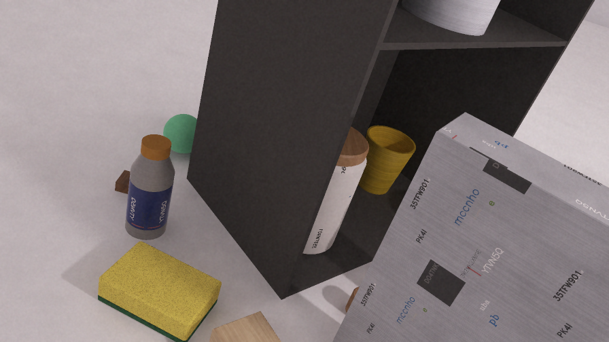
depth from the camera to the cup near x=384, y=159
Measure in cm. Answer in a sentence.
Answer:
The camera sees the cup near x=384, y=159 at a depth of 71.1 cm.
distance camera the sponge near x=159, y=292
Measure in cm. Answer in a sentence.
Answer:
The distance from the camera to the sponge near x=159, y=292 comes out to 46.8 cm.
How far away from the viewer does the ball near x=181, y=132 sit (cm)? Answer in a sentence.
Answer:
Along the camera's viewing axis, the ball near x=181, y=132 is 67.7 cm out.
